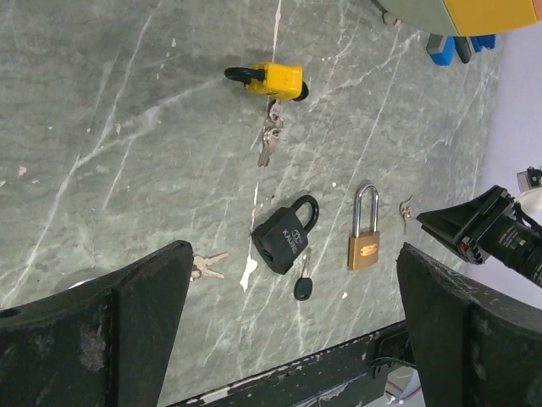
Input: If you scatter-plot the objects' pixel coordinates on matplotlib's default y-up axes without inverting them, which of the brass padlock at pixel [362, 241] or the key at pixel [273, 131] is plotted higher?
Output: the brass padlock
Input: If the black padlock at pixel [280, 236] rolls and bumps the brass padlock at pixel [362, 241], does the brass padlock at pixel [362, 241] get pushed right or left as the camera sees it?
Output: right
Input: If someone who confuses left with right were asked to point at the object on the right here, which would they point at, the black padlock at pixel [280, 236] or the brass padlock at pixel [362, 241]?
Output: the black padlock
